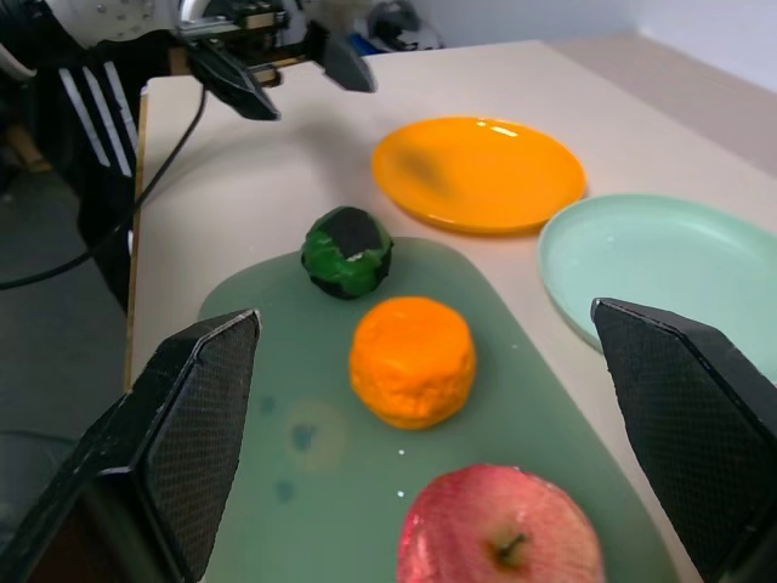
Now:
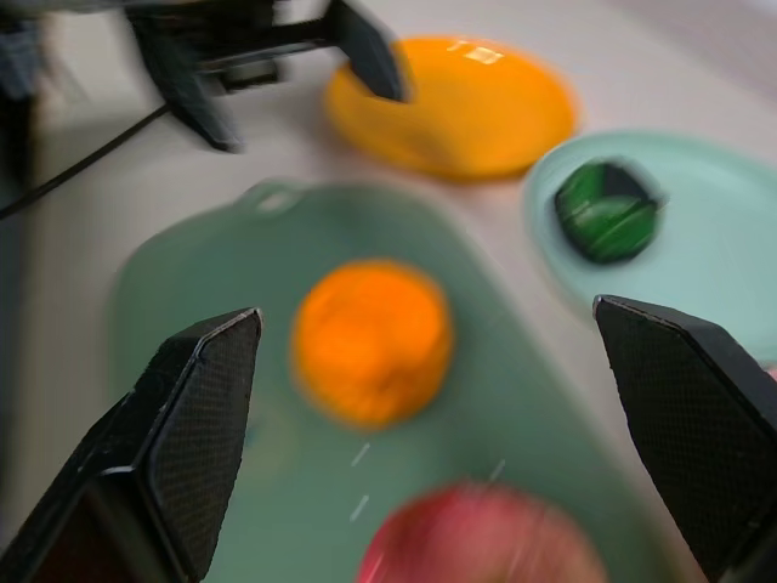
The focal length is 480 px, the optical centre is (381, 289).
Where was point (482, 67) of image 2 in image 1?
[506, 139]
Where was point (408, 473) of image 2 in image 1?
[438, 467]
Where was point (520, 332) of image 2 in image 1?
[534, 359]
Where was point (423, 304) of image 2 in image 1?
[451, 328]
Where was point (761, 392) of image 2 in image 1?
on the gripper
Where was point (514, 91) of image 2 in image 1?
[532, 159]
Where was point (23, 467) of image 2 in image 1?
hidden
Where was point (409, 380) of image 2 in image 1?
[439, 388]
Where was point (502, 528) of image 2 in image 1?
[509, 493]
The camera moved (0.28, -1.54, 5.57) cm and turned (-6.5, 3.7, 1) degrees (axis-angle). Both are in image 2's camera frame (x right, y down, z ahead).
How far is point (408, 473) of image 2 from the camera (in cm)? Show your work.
Match in image 1: (438, 467)
Lens distortion: small
Corrected for the turn = (438, 467) rotated by (6.5, -3.7, -1) degrees = (408, 406)
Disparity in y = 406 − 473 = -67 px
Pixels from centre = 406 − 289 = 117 px
Depth = (focal length × move down − pixels from centre × move ahead) / disparity = (480 × (-1.54) − 117 × 5.57) / (-67) = (-739.2 − 651.69) / (-67) = -1390.89 / (-67) = 20.8 cm
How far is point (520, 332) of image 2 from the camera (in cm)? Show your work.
Match in image 1: (534, 359)
Lens distortion: small
Corrected for the turn = (534, 359) rotated by (6.5, -3.7, -1) degrees = (500, 301)
Disparity in y = 301 − 332 = -31 px
Pixels from centre = 301 − 289 = 12 px
Depth = (focal length × move down − pixels from centre × move ahead) / disparity = (480 × (-1.54) − 12 × 5.57) / (-31) = (-739.2 − 66.84) / (-31) = -806.04 / (-31) = 26.0 cm
